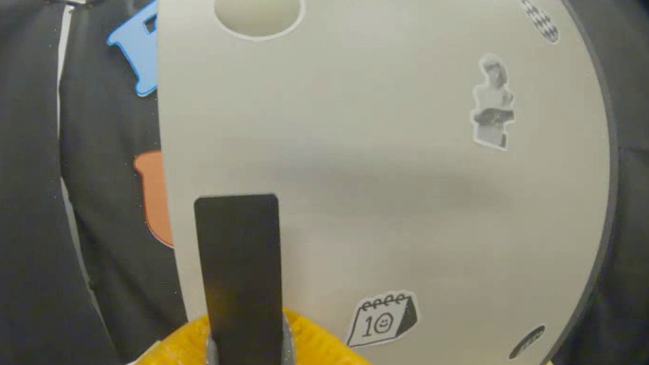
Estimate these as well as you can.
Between the handle at (x=238, y=294) and the spot at (x=50, y=267), how much farther out is the latter? Tell me briefly.
46.5 cm more distance.
Between the cabinet door at (x=388, y=162) and the spot at (x=9, y=317), how much farther out is the latter? Tell me briefly.
25.1 cm more distance.
Between the spot at (x=415, y=283) and the spot at (x=104, y=273), how much farther out is the latter? Tell me briefly.
51.1 cm more distance.
Between the spot at (x=422, y=69) and the spot at (x=109, y=100), how much farther out is the latter? Tell me briefly.
53.2 cm more distance.
What is the Euclidean distance between the cabinet door at (x=388, y=162) and the handle at (x=238, y=294)? Tell me briefly.
roughly 11.2 cm
Find the distance between the spot at (x=503, y=253) and the camera. Tell me briefly.
Somewhere near 19.1 cm.
If I drew a straight line from the spot at (x=104, y=273) to the spot at (x=422, y=69), how long would it be? Tell me briefly.
That's roughly 94.9 cm.
